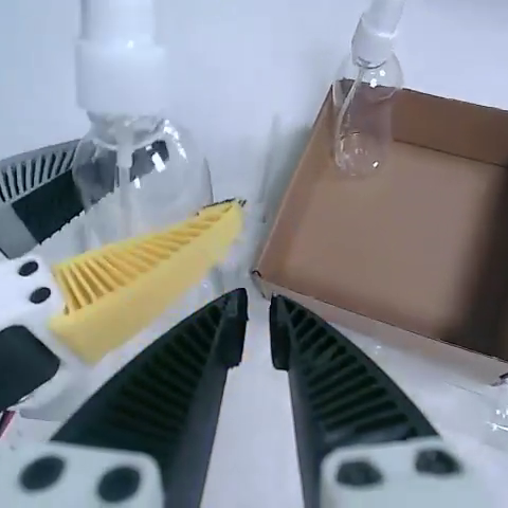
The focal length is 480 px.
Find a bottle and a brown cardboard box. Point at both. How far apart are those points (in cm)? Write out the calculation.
Bottle: pixel (366, 145), depth ≈ 34.1 cm
Brown cardboard box: pixel (422, 254), depth ≈ 33.4 cm
Difference across the image ≈ 8.6 cm
Depth difference = 34.1 - 33.4 = 0.7 cm
Distance = √(difference across the image² + depth difference²) = √(8.6² + 0.7²) = 8.6 cm
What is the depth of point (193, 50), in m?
0.457
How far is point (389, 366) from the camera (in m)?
0.304
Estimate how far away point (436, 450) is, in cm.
8.1
